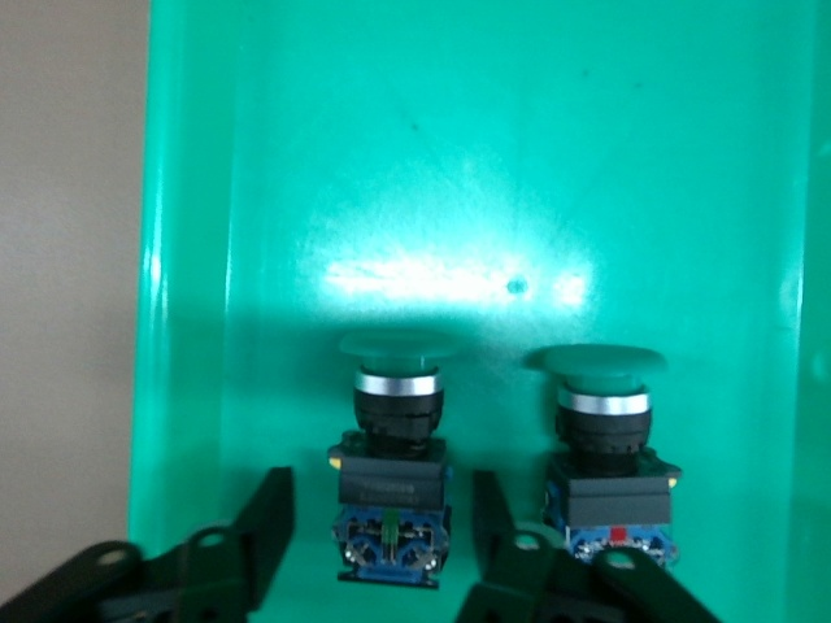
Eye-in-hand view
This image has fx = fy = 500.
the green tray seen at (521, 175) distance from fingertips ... 4.9 inches.
